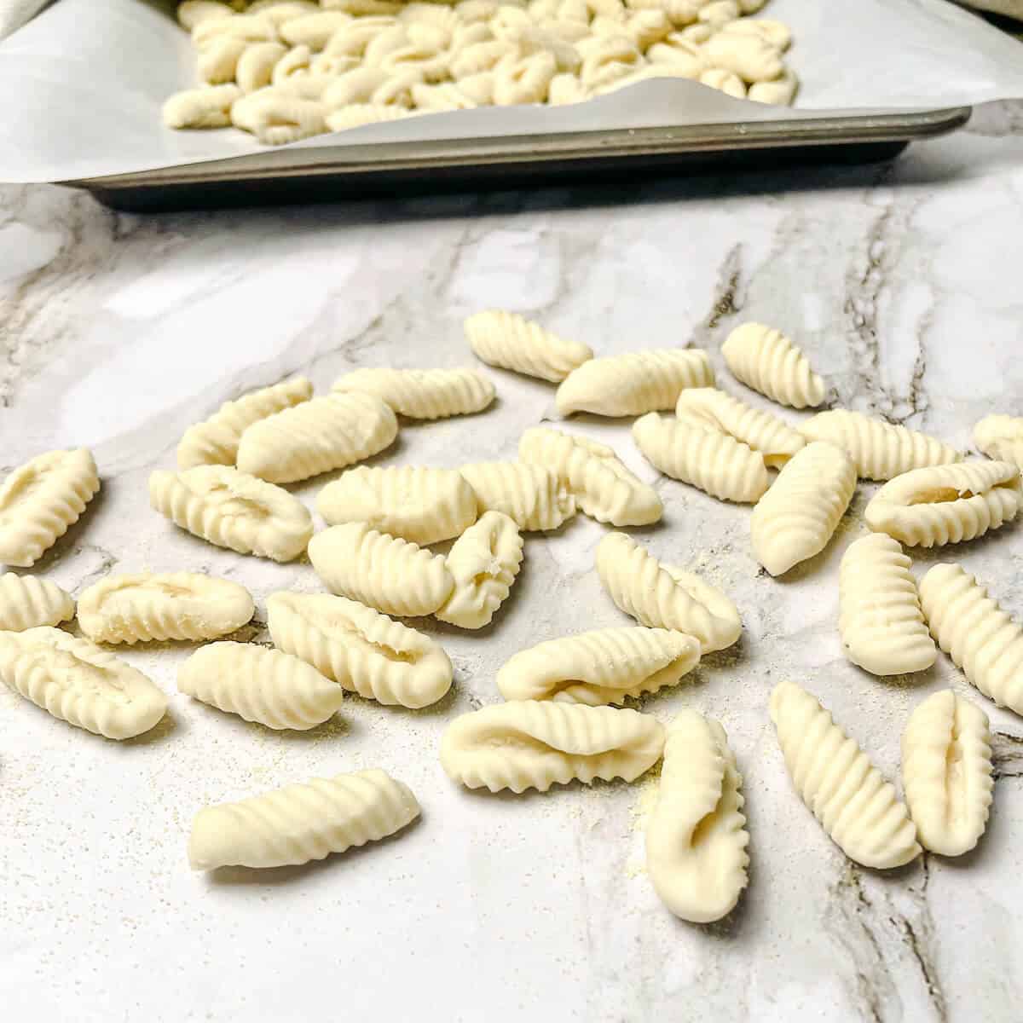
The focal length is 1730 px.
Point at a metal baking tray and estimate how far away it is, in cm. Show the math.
Pixel: (520, 162)
Opposite edges: (72, 186), (968, 118)
Apparent size = sqrt((968 - 72)^2 + (186 - 118)^2) = 899 px
Physical size ≈ 32.0 cm
Depth = focal length * physical size / apparent size = 1730 * 32.0 / 899 = 61.6 cm
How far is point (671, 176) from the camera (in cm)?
64.7
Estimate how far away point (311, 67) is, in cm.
68.8
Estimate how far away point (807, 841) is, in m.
0.426
